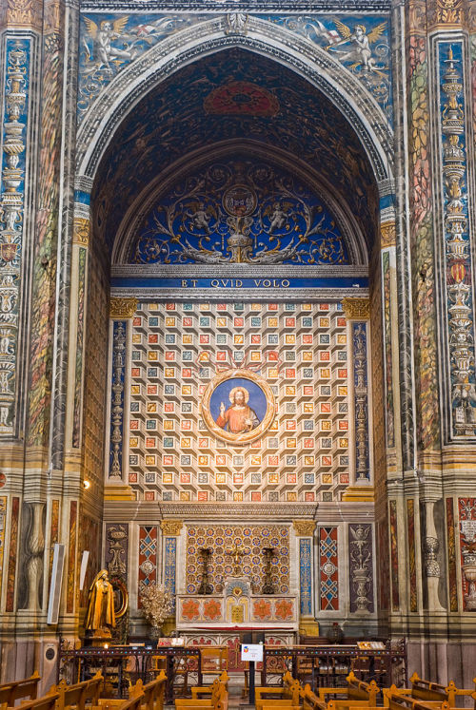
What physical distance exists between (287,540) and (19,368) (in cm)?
752

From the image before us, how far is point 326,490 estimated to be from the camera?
75.4 ft

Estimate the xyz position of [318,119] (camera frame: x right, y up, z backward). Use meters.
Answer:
(1.74, 5.11, -21.95)

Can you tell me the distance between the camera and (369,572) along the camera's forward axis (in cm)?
2217

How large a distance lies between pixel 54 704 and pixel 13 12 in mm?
14177

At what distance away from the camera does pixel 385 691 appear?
11695 mm

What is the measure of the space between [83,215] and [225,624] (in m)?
8.97

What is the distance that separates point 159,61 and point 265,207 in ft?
17.5

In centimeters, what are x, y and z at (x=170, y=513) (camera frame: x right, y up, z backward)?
(-150, -354, -2259)

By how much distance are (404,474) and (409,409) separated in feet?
4.00

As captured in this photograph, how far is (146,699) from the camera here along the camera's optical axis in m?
12.2

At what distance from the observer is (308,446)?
918 inches

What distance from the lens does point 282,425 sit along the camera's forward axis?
23.5m

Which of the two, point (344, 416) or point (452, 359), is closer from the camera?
point (452, 359)

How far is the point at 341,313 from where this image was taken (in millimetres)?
23875

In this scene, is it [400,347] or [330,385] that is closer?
[400,347]

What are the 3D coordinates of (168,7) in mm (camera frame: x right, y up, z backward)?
(-1422, 7081, -20609)

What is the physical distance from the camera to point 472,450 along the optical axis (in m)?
18.0

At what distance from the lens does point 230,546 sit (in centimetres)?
2244

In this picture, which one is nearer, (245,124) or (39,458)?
(39,458)

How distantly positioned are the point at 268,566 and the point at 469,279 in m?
7.79
